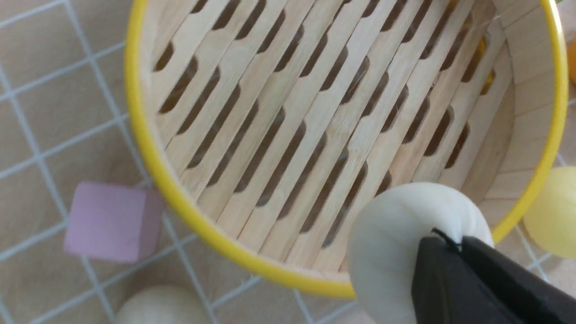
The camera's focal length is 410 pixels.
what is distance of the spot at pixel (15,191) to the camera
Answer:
around 235 millimeters
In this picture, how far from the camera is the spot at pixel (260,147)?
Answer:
around 228 millimeters
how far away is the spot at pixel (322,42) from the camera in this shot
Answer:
around 243 millimeters
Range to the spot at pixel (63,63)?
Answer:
around 246 millimeters
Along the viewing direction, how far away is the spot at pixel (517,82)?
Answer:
around 241 millimeters
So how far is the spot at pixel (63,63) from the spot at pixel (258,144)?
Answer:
around 131 millimeters
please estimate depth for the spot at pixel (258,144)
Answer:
around 223 millimeters
